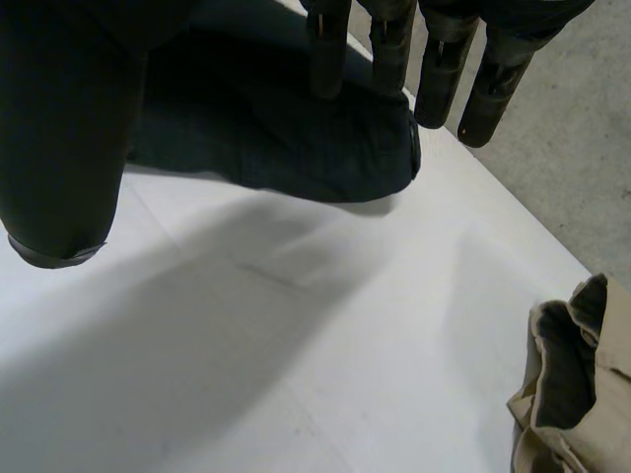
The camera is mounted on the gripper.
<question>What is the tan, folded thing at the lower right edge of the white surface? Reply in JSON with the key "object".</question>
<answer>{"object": "tan fabric item, possibly a garment"}</answer>
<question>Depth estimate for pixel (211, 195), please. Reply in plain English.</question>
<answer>About 23.5 centimeters.</answer>
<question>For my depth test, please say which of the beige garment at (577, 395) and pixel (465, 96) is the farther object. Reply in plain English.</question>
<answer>Pixel (465, 96) is further away.</answer>
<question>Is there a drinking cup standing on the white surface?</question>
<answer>No, there's no cup there.</answer>
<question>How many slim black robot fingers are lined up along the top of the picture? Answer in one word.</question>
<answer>Four</answer>
